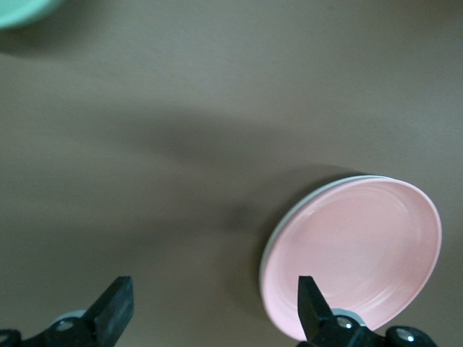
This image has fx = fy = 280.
With respect to the gripper tips, the lateral displacement of the beige plate at <278, 228> is 2 inches to the right.
For the fingertips to be even with the beige plate at <278, 228>, the arm must advance 4 inches.
